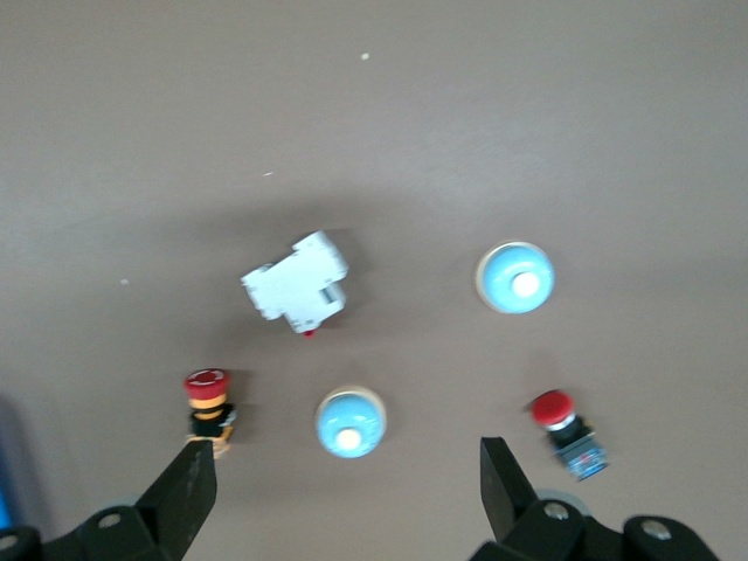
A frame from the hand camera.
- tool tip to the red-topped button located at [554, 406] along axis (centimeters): 23.5
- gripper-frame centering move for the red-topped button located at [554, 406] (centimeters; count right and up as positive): [17.4, -8.0]
